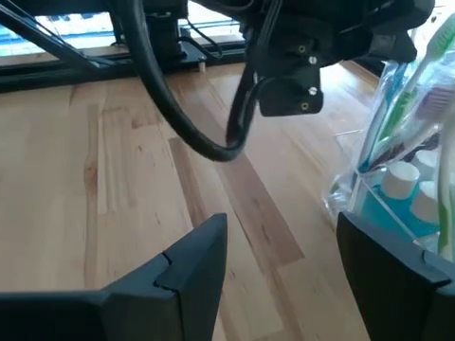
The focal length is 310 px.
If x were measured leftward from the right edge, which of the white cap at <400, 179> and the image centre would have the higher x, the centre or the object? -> the centre
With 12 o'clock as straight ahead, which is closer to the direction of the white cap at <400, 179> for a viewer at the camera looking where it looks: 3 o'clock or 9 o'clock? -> 3 o'clock
